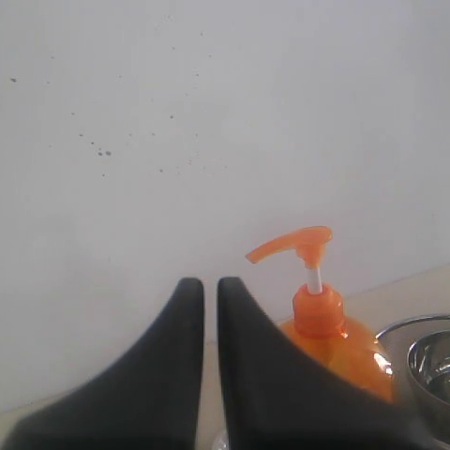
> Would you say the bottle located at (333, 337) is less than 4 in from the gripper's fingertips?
no
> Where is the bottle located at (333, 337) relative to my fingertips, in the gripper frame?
right: 3.5 in, down: 5.6 in, forward: 7.4 in
